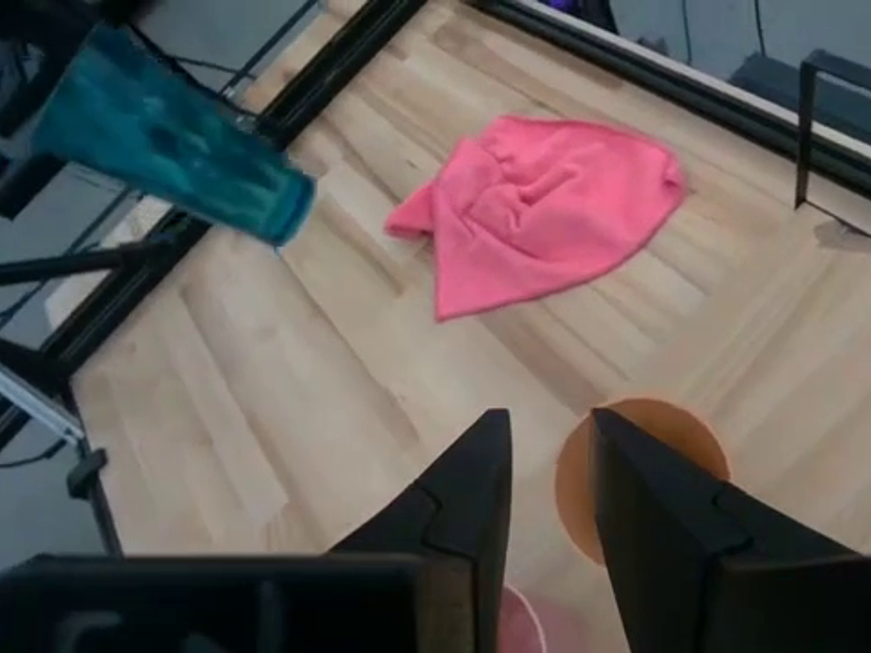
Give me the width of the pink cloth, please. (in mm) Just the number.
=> 230
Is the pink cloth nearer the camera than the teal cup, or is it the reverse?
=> teal cup
